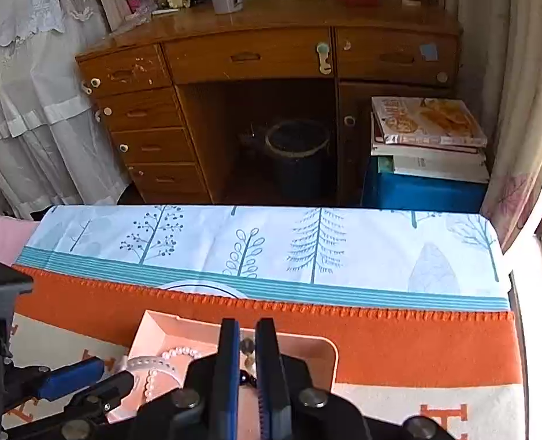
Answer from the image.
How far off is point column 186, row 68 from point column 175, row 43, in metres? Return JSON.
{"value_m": 0.089}

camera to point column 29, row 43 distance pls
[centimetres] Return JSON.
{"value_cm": 93.1}

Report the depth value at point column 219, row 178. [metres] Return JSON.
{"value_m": 1.385}

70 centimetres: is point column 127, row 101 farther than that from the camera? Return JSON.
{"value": true}

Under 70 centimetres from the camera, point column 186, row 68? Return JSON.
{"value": false}

